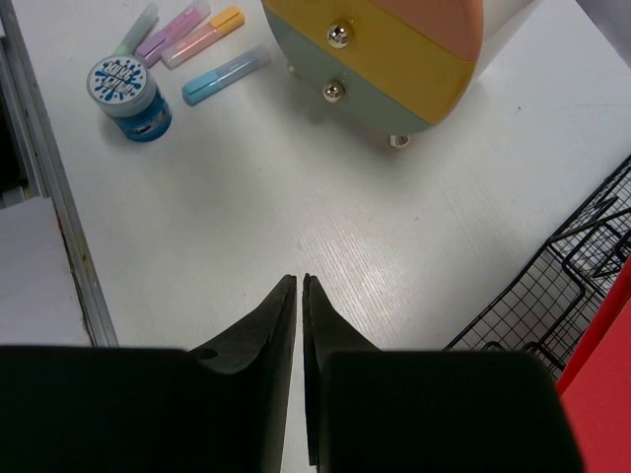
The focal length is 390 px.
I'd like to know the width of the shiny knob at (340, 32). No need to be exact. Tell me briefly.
The width across the shiny knob at (340, 32) works out to 21mm.

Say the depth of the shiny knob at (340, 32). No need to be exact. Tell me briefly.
The shiny knob at (340, 32) has a depth from the camera of 326mm.

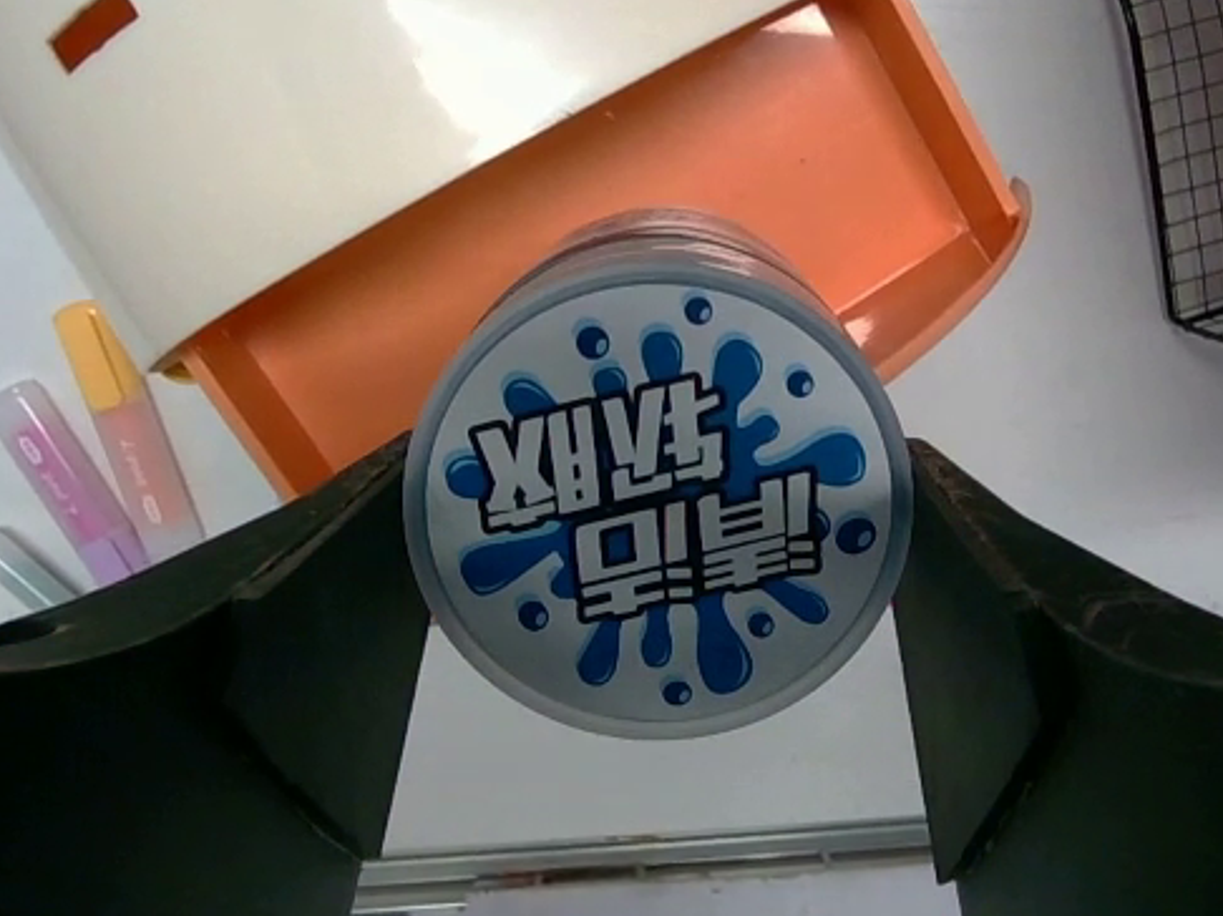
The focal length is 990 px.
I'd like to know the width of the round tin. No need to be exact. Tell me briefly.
The width across the round tin works out to 63mm.

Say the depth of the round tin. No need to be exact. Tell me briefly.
The round tin has a depth from the camera of 120mm.

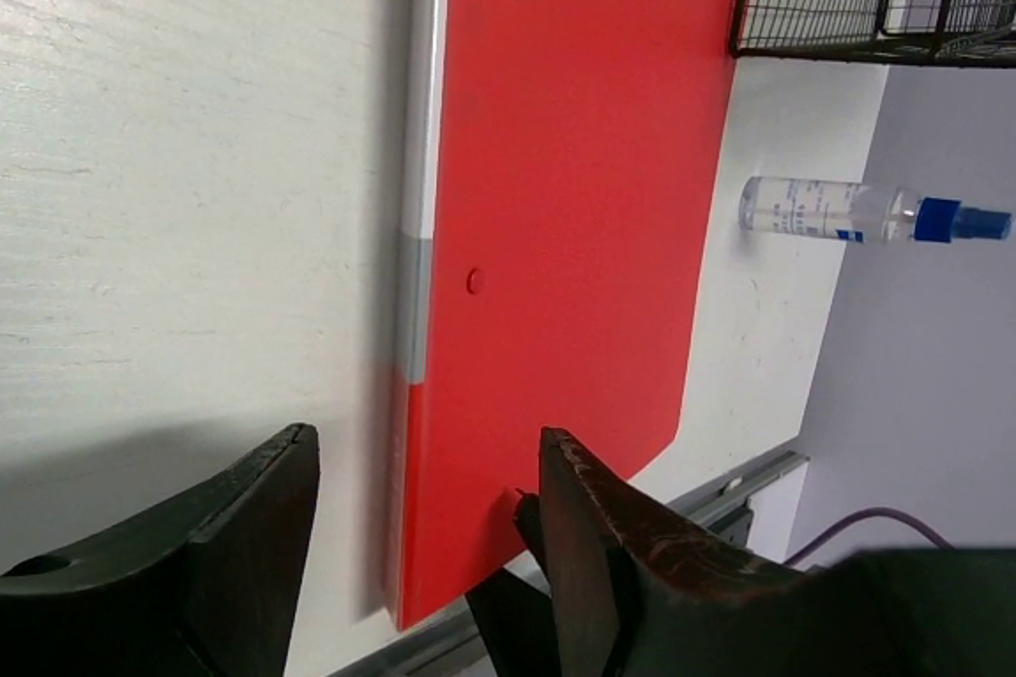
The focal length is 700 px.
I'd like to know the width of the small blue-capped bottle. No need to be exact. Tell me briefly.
The width across the small blue-capped bottle works out to 29mm.

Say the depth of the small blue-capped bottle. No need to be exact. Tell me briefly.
The small blue-capped bottle has a depth from the camera of 372mm.

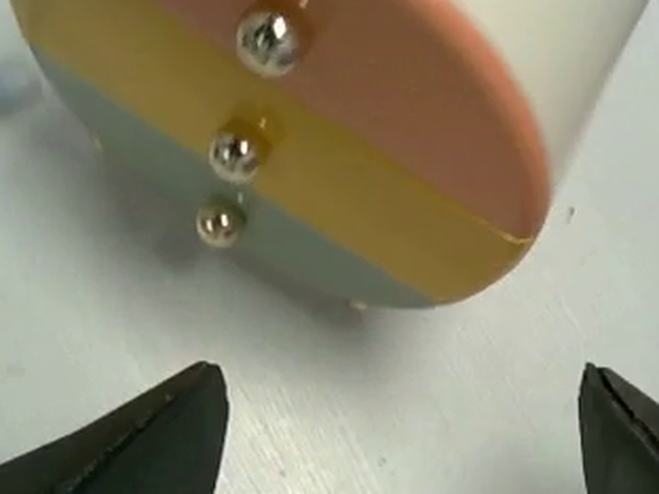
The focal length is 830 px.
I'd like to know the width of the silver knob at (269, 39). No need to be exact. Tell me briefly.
The width across the silver knob at (269, 39) works out to 20mm.

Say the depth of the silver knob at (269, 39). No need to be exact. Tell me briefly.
The silver knob at (269, 39) has a depth from the camera of 253mm.

